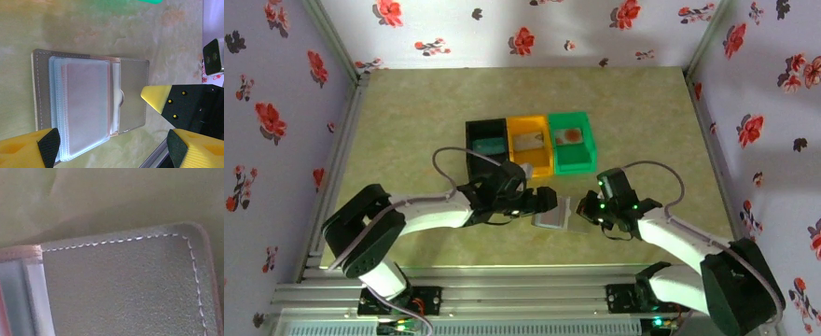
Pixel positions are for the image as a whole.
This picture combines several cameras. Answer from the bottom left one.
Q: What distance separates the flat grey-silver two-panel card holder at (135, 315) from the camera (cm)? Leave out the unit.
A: 10.1
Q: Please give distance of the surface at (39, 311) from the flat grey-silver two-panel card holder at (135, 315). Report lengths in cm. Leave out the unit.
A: 4.0
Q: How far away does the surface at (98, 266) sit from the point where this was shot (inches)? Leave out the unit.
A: 4.2
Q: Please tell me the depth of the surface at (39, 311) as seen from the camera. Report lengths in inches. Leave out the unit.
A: 4.8
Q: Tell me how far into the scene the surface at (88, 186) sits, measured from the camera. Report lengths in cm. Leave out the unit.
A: 11.5
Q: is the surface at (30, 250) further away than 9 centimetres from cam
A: yes
